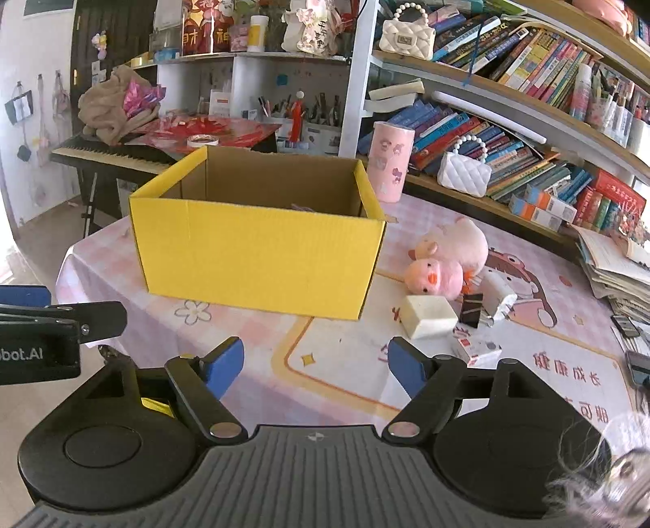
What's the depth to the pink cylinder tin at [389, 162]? The pink cylinder tin at [389, 162] sits about 56.4 cm away.
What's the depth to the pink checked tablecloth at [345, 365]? The pink checked tablecloth at [345, 365] sits about 26.8 cm away.
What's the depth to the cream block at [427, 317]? The cream block at [427, 317] sits about 29.3 cm away.
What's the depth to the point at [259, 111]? The point at [259, 111] sits about 90.0 cm away.
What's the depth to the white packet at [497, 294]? The white packet at [497, 294] sits about 33.1 cm away.
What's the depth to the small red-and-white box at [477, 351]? The small red-and-white box at [477, 351] sits about 27.6 cm away.
